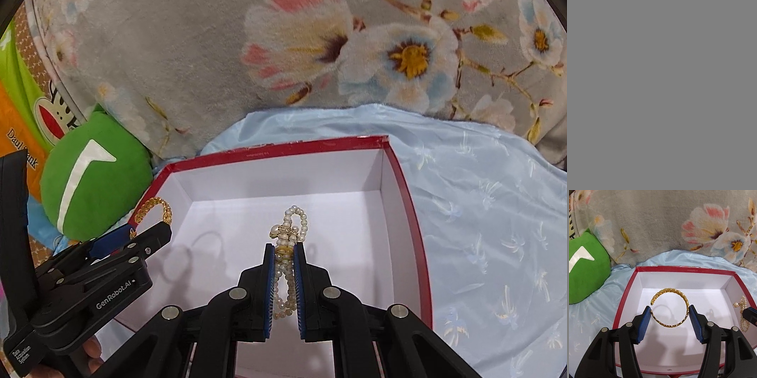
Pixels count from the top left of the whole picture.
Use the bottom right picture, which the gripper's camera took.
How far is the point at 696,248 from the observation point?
12.91 inches

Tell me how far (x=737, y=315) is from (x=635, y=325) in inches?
11.73

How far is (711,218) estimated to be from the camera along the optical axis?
0.210m

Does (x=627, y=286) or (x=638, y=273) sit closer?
(x=627, y=286)

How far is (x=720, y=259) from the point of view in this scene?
33.5cm

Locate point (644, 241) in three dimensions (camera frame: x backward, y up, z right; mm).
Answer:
(-316, 166, -73)

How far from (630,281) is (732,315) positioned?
12.72 inches

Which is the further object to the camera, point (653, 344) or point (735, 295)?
point (735, 295)

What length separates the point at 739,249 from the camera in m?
0.277

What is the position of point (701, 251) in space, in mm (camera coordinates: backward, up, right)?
(-335, 140, 163)

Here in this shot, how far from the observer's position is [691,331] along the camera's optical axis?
19.8cm

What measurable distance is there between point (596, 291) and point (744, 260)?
74.6 centimetres

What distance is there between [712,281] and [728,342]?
248 mm

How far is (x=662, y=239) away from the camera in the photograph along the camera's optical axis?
12.32 inches

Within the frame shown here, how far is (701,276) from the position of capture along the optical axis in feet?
0.839

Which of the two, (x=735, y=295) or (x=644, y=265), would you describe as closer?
(x=735, y=295)

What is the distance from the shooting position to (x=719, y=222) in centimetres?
21.2
